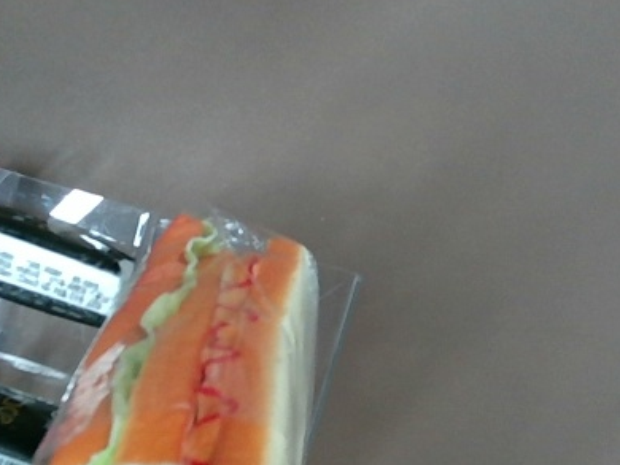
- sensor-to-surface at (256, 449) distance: 11.1 centimetres.
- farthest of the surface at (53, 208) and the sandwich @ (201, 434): The surface at (53, 208).
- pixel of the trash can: Trash can not found.
